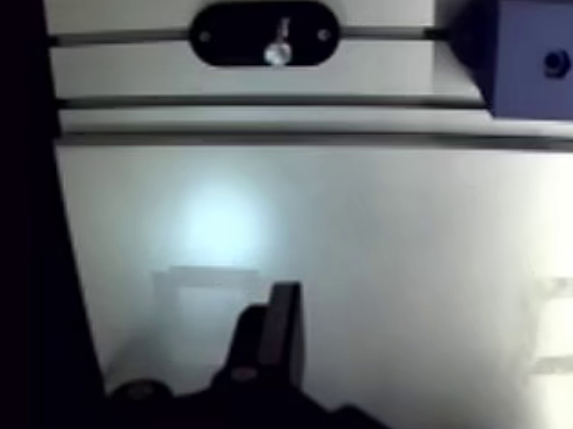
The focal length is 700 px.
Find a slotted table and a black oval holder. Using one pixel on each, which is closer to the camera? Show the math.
Slotted table: pixel (493, 215), depth ≈ 51.6 cm
Black oval holder: pixel (230, 37), depth ≈ 46.0 cm
Compare the depths: 46.0 < 51.6
Closer: black oval holder
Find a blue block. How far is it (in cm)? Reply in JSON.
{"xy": [546, 55], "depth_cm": 41.0}
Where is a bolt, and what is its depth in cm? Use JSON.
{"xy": [281, 44], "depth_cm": 42.7}
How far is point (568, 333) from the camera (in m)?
0.563
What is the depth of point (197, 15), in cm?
45.7
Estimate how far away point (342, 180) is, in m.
0.508
